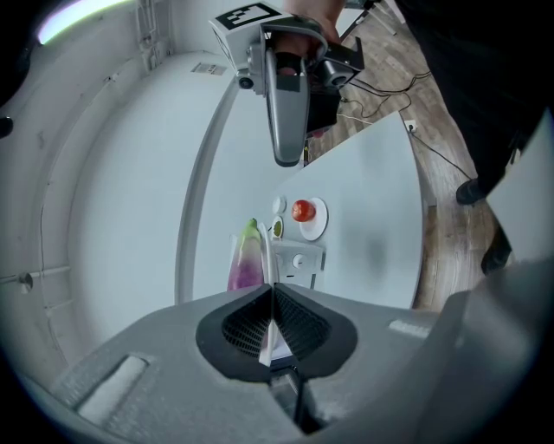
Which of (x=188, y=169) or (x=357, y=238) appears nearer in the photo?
(x=357, y=238)

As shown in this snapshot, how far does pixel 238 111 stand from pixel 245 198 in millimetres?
1340

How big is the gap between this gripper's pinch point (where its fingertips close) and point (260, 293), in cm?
2.6

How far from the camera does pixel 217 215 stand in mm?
1338

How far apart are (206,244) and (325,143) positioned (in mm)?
1952

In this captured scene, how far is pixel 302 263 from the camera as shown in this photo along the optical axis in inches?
13.05

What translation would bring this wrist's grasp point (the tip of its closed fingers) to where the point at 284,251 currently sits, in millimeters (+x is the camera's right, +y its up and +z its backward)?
(15, -34, -222)

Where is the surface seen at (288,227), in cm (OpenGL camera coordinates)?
(6.5, -4.7, -64.6)

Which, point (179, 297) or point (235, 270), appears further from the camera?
point (179, 297)

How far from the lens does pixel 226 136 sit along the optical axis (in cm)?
145.9

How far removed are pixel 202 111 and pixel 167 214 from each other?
133.9cm

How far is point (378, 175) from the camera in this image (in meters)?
0.256

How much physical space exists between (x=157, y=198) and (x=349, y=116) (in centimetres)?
228.6

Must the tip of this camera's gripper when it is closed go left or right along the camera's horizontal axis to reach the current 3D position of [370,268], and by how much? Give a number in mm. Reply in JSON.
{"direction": "right", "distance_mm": 210}

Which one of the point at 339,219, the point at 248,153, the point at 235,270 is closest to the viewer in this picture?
the point at 235,270

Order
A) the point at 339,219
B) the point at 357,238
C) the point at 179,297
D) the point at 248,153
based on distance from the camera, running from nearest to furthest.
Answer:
the point at 357,238 < the point at 339,219 < the point at 179,297 < the point at 248,153

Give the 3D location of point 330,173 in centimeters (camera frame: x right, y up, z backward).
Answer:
(18.7, 15.2, -41.6)

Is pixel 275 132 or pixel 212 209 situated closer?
pixel 275 132

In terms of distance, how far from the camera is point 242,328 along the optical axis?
0.066 metres

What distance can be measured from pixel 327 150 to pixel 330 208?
1.530 m

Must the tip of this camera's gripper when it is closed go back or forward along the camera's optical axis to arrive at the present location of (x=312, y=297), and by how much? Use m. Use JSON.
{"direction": "back", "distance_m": 0.030}

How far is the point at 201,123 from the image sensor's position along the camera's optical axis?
1.238 meters

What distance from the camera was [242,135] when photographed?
1.546 meters

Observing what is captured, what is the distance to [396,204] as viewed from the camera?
0.711 feet

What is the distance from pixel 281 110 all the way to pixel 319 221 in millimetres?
387

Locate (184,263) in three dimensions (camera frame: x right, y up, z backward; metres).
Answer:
(-0.930, -0.462, -1.148)

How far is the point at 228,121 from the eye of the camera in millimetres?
1486
